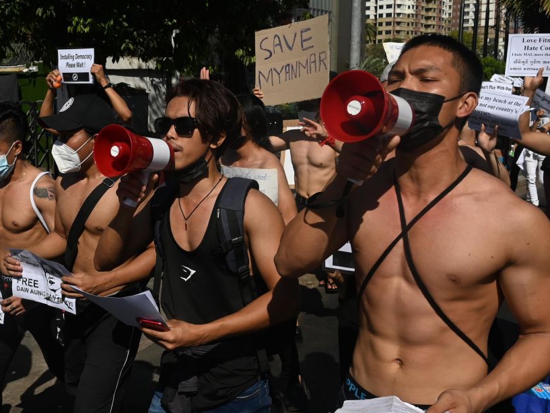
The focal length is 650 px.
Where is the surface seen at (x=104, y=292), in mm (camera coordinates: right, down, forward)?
(-855, 433, 3240)

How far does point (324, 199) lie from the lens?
83.6 inches

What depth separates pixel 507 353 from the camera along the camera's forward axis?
2.06 meters

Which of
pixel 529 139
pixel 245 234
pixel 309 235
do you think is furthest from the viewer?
pixel 529 139

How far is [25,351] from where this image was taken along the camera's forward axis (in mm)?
5279

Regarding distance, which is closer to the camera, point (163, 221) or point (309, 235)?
point (309, 235)

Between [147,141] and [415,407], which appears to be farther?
[147,141]

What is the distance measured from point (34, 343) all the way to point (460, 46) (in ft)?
14.8

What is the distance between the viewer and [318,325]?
5956 millimetres

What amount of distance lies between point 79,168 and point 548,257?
2685 mm

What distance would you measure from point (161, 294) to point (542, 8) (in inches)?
780

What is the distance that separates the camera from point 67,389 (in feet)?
11.8

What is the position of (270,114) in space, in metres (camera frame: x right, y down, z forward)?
(-0.08, -1.58, 11.09)

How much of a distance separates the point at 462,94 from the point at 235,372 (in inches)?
55.8

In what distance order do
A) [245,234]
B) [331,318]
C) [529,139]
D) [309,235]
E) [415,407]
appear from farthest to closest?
1. [331,318]
2. [529,139]
3. [245,234]
4. [309,235]
5. [415,407]

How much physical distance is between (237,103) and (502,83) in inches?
86.3

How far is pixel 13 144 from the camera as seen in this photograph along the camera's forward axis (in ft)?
13.7

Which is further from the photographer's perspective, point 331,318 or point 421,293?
point 331,318

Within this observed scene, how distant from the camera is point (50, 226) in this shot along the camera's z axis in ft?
13.3

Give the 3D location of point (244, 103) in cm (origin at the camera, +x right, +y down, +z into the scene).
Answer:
(-24, -83, 522)

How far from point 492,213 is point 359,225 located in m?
0.45

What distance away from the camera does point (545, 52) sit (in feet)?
16.1

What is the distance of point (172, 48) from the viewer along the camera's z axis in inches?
380
